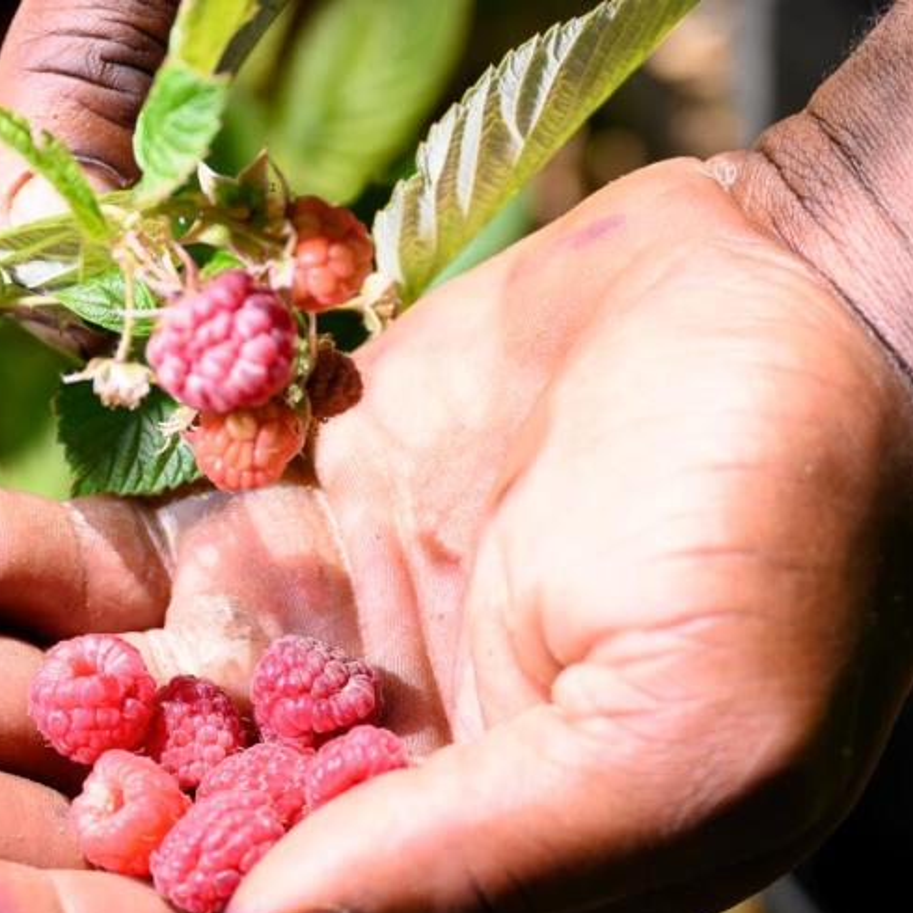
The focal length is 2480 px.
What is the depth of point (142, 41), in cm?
35.7
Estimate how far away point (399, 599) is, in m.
0.38
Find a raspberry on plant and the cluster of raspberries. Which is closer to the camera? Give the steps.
Raspberry on plant: pixel (224, 345), depth ≈ 32.0 cm
Cluster of raspberries: pixel (205, 757), depth ≈ 36.4 cm
Depths: 32.0 < 36.4
Answer: raspberry on plant
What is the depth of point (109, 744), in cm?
35.4
